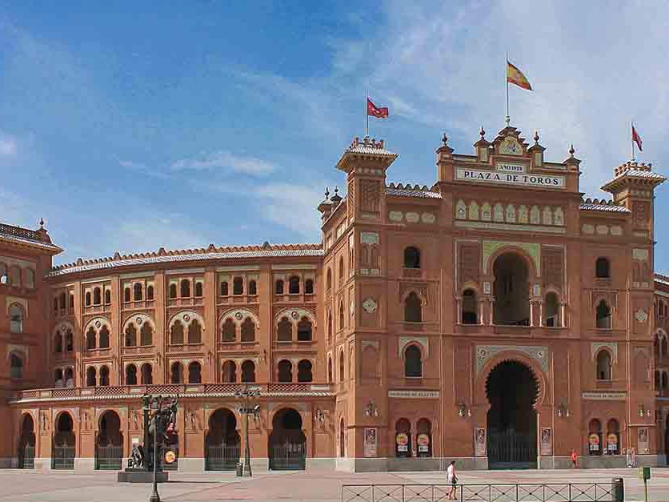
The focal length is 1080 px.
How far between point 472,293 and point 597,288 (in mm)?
8901

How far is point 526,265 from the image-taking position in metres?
74.5

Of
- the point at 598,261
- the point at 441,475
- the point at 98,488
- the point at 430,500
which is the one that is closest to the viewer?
the point at 430,500

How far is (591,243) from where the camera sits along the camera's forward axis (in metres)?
75.1

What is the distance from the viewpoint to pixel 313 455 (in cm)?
7555

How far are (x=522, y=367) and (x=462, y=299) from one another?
8.30m

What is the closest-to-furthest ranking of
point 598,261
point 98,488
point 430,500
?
point 430,500
point 98,488
point 598,261

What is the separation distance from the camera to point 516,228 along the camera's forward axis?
73.6 metres

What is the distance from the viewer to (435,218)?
72305 mm

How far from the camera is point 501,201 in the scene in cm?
7358

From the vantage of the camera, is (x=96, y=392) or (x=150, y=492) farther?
(x=96, y=392)

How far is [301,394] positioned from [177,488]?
2553 centimetres

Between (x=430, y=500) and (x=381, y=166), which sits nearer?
(x=430, y=500)

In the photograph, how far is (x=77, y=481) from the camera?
60301 millimetres

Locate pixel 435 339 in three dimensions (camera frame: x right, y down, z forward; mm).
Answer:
(6713, 5889, 71221)

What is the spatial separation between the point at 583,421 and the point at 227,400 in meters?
24.8

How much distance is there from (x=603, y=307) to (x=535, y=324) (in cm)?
664

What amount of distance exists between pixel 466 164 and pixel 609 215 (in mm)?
11297

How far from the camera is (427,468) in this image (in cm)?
6965

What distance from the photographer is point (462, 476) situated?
61085mm

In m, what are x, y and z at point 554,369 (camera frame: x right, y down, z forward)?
(14.93, 8.05, 72.88)

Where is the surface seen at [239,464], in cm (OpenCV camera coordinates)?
(-576, 1298, 6557)
